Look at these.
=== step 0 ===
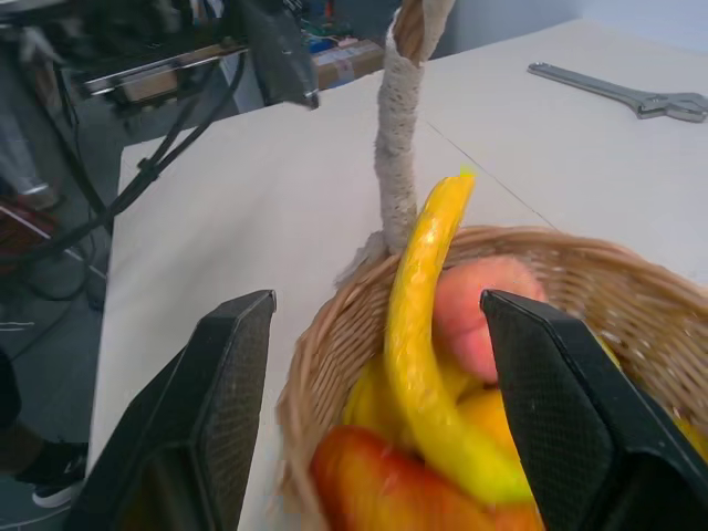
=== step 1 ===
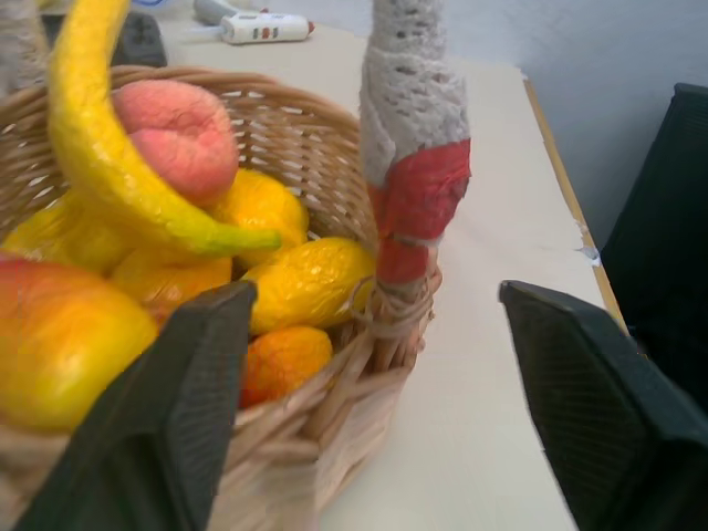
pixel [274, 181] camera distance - 24 cm
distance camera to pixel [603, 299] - 31 cm
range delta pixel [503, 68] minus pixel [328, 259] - 48 cm
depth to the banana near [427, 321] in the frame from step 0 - 21 cm
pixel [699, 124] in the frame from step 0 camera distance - 45 cm
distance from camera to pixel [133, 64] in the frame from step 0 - 16 cm
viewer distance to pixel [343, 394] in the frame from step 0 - 24 cm
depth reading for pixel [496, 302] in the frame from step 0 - 10 cm
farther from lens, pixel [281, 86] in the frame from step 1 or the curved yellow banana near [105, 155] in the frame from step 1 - Pixel [281, 86] in the frame from step 1
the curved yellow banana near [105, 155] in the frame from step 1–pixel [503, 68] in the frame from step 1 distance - 68 cm
